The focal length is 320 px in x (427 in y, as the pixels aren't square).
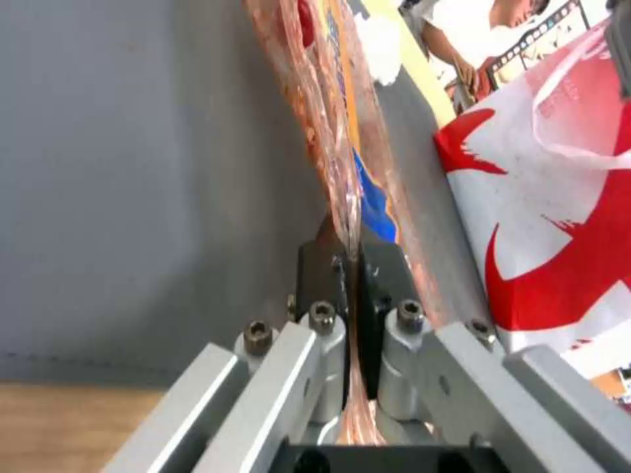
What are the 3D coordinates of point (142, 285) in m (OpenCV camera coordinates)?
(-0.051, 0.011, 0.093)

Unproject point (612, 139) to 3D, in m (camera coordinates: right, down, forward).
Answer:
(0.287, -0.070, 0.308)

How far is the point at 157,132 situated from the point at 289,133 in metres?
0.080

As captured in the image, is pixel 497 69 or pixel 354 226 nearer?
pixel 354 226

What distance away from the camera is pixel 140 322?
0.292 feet

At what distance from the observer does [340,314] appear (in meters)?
0.099

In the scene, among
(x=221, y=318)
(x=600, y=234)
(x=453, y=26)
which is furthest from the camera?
(x=453, y=26)

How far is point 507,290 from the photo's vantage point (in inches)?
14.82

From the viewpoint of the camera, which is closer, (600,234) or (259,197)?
(259,197)

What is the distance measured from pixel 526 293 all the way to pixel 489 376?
1.155 feet

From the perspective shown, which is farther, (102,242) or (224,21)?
(224,21)

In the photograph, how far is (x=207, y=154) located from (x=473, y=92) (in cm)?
178.7

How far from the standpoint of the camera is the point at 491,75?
1.396 m

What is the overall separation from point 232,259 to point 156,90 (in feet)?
0.182

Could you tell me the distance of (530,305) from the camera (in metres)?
0.354

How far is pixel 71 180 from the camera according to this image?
0.287ft

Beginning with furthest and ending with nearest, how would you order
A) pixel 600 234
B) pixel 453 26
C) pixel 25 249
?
pixel 453 26, pixel 600 234, pixel 25 249

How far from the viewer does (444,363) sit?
7.8 centimetres

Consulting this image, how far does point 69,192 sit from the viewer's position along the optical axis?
8.6cm

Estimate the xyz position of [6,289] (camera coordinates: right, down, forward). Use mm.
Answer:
(-69, 9, 70)

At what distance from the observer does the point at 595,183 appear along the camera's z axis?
0.315 metres

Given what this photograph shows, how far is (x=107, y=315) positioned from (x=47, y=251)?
0.059 ft

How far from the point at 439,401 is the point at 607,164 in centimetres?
35.0
